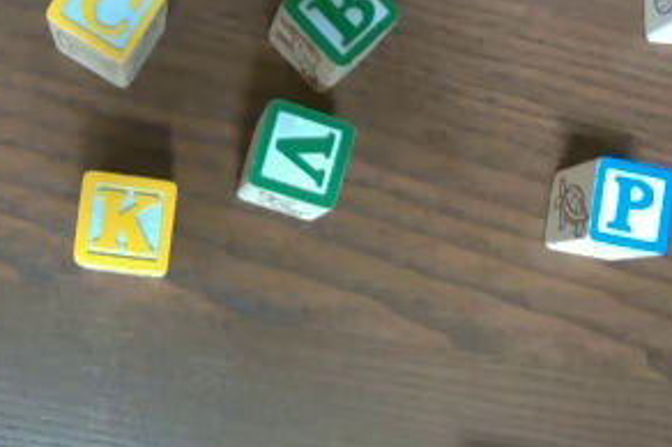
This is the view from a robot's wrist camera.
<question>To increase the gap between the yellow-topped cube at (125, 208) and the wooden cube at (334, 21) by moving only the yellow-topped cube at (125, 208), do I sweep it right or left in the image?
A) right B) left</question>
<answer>B) left</answer>
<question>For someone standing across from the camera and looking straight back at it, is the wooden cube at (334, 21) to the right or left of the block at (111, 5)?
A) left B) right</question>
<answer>A) left</answer>
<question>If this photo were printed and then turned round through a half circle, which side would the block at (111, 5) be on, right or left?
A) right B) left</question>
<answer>A) right</answer>
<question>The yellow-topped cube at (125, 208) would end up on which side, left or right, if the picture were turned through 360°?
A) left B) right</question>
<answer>A) left</answer>
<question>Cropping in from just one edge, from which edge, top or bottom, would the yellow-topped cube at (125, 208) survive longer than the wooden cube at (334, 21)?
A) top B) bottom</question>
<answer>A) top</answer>
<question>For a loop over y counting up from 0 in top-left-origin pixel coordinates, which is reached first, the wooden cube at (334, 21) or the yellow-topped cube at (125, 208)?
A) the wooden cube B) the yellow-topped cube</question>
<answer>A) the wooden cube</answer>
